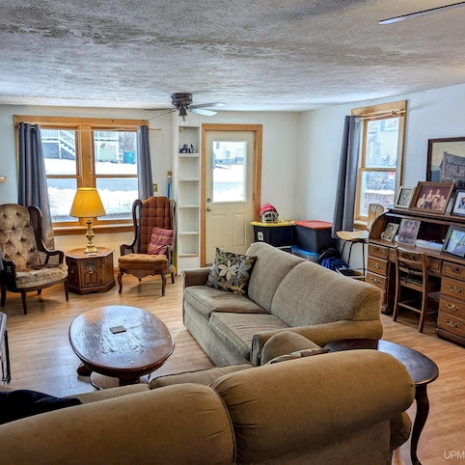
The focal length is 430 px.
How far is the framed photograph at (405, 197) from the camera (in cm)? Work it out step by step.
Edge pixels: (407, 186), (401, 208)
Real size ≈ 23.5 cm
Apparent size = √((407 - 401)² + (208 - 186)²) = 23 px
Depth = focal length · real size / apparent size = 430 · 23.5 / 23 = 439.3 cm
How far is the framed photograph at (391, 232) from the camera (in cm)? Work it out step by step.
Edge pixels: (393, 222), (385, 240)
Real size ≈ 20.7 cm
Apparent size = √((393 - 385)² + (240 - 222)²) = 20 px
Depth = focal length · real size / apparent size = 430 · 20.7 / 20 = 445.1 cm
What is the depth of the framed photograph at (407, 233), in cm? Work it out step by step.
Edge pixels: (411, 218), (405, 244)
Real size ≈ 26.5 cm
Apparent size = √((411 - 405)² + (244 - 218)²) = 27 px
Depth = focal length · real size / apparent size = 430 · 26.5 / 27 = 422.0 cm
